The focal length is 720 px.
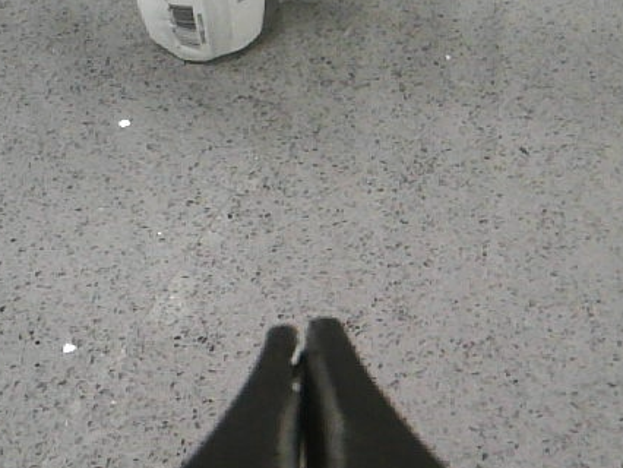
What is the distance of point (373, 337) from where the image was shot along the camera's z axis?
0.31 m

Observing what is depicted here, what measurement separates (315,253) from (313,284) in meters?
0.02

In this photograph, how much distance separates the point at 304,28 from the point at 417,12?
0.07m

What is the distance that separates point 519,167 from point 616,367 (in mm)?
109

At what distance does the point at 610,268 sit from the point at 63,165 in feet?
0.88

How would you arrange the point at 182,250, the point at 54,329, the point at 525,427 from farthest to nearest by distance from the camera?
the point at 182,250, the point at 54,329, the point at 525,427

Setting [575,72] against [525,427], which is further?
[575,72]

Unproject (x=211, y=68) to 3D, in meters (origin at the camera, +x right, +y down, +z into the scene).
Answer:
(-0.058, -0.097, 0.413)

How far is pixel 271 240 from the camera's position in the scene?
1.111 ft

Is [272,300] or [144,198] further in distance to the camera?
[144,198]

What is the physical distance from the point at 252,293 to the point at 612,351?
0.497 feet

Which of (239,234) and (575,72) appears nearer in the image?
(239,234)

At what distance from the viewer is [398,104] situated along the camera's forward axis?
391mm

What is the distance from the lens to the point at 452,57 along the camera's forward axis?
41.3 centimetres

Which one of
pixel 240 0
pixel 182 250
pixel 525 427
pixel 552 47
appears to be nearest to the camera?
pixel 525 427

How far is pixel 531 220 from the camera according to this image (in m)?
0.34

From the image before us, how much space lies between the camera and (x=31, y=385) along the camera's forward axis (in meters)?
0.30

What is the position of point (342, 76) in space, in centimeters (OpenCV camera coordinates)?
(1.8, -9.0, 40.5)

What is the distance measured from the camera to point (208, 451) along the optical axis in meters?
0.08

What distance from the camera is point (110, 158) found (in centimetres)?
37.2

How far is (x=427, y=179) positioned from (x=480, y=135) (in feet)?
0.14

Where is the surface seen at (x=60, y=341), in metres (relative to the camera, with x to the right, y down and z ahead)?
(-0.106, 0.045, 0.310)

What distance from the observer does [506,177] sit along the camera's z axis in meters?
0.36
